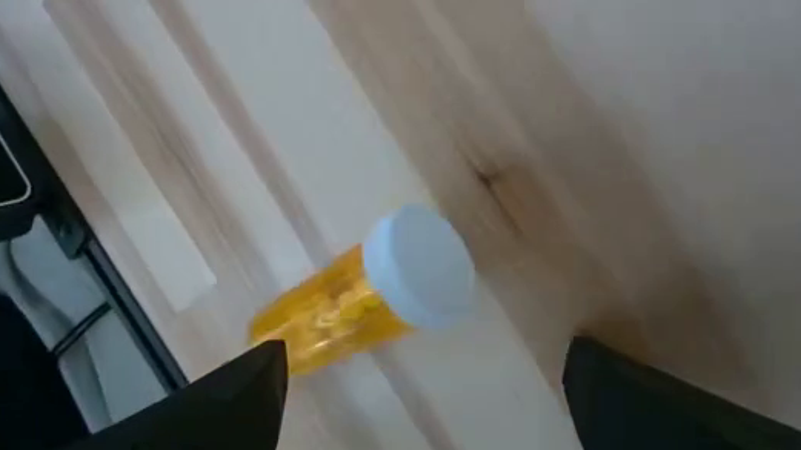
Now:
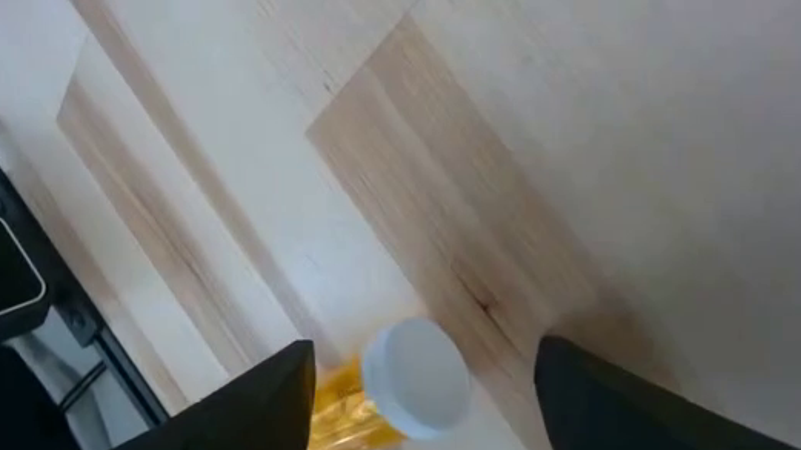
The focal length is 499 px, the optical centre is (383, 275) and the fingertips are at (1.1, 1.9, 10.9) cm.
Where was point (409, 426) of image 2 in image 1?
[409, 314]
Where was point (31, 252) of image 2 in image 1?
[17, 153]
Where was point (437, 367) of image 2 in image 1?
[440, 258]
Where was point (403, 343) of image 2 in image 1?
[404, 232]
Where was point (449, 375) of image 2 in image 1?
[452, 266]
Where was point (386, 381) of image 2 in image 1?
[386, 272]
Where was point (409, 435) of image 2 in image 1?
[409, 323]
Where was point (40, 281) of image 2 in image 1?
[26, 182]
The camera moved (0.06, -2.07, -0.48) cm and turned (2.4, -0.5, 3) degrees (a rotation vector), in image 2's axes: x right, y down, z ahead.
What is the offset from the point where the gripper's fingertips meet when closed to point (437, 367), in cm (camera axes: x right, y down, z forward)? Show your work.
In image 1: (440, 258)
Lens distortion: small
With the camera's turn undone = (440, 258) rotated by (-2.4, 0.5, -3) degrees = (444, 276)
Shift in y = 276 - 367 = -91 px
Pixels from centre = 276 - 275 = 1 px
Depth = (focal length × move down - pixels from centre × move ahead) / shift = (499 × (-2.07) - 1 × (-0.48)) / (-91) = (-1032.93 - (-0.48)) / (-91) = -1032.45 / (-91) = 11.3 cm
Right of the camera = (x - centre x) × depth / focal length = (437 - 383) × 11.3 / 499 = 1.2 cm
Down from the camera = (y - centre y) × depth / focal length = (367 - 275) × 11.3 / 499 = 2.1 cm
Offset = (right, down, depth) - fingertips = (1.2, 2.1, 11.3) - (1.1, 1.9, 10.9) = (0.1, 0.2, 0.4) cm
Between the fingers? yes
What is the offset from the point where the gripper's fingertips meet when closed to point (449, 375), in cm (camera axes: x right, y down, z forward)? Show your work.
In image 1: (452, 266)
Lens distortion: small
With the camera's turn undone = (452, 266) rotated by (-2.4, 0.5, -3) degrees = (456, 283)
Shift in y = 283 - 375 = -92 px
Pixels from centre = 283 - 275 = 8 px
Depth = (focal length × move down - pixels from centre × move ahead) / shift = (499 × (-2.07) - 8 × (-0.48)) / (-92) = (-1032.93 - (-3.84)) / (-92) = -1029.09 / (-92) = 11.2 cm
Right of the camera = (x - centre x) × depth / focal length = (449 - 383) × 11.2 / 499 = 1.5 cm
Down from the camera = (y - centre y) × depth / focal length = (375 - 275) × 11.2 / 499 = 2.2 cm
Offset = (right, down, depth) - fingertips = (1.5, 2.2, 11.2) - (1.1, 1.9, 10.9) = (0.4, 0.3, 0.3) cm
Between the fingers? yes
